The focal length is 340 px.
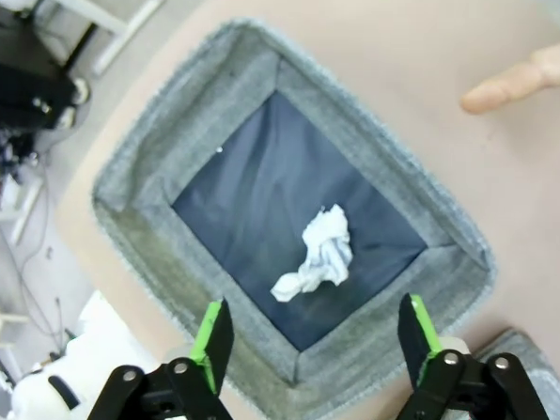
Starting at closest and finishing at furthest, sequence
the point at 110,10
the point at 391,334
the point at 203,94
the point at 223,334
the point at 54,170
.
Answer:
1. the point at 223,334
2. the point at 391,334
3. the point at 203,94
4. the point at 110,10
5. the point at 54,170

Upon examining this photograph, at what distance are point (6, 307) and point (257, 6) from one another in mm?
2403

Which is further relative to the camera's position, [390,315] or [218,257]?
[218,257]

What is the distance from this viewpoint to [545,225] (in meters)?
0.26

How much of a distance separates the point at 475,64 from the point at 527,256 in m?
0.19

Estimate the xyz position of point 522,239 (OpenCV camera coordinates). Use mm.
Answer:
(230, 26, 269)

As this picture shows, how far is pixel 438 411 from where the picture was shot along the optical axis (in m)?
0.07

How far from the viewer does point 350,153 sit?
301 millimetres

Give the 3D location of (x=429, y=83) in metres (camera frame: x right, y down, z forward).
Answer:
(0.139, -0.119, 0.286)

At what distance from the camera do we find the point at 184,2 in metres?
1.27

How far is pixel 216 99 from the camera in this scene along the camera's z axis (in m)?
0.32

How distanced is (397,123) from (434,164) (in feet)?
0.17

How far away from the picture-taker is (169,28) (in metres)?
1.29

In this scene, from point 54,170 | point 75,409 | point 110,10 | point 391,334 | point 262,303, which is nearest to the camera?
point 391,334

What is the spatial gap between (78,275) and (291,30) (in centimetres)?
161.6

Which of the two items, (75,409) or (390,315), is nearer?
(390,315)

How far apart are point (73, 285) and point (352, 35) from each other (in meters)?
1.71

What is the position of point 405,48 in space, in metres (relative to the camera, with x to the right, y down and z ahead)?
(0.119, -0.155, 0.290)

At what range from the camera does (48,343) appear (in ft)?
5.17

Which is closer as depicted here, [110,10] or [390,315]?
[390,315]

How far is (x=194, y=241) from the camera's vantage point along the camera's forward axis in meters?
0.34

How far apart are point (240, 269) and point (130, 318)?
0.547 ft

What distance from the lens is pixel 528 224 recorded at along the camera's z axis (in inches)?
10.53
